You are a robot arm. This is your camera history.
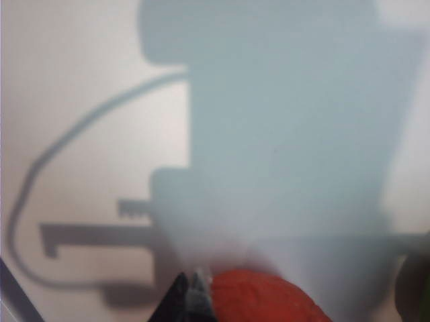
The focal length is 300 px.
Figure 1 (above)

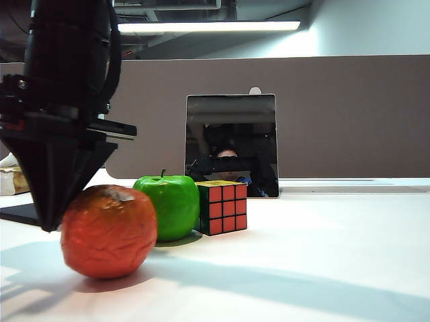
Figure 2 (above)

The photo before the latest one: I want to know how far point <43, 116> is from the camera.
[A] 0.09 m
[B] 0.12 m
[B] 0.12 m
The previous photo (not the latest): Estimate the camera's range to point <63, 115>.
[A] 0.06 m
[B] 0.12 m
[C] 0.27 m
[B] 0.12 m
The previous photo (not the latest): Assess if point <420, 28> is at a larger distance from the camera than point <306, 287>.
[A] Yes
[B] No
[B] No
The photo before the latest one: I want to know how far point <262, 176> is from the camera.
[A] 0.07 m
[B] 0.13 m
[B] 0.13 m
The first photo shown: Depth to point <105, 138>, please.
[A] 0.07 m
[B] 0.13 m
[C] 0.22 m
[B] 0.13 m
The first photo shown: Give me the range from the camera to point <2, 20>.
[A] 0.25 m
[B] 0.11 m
[B] 0.11 m
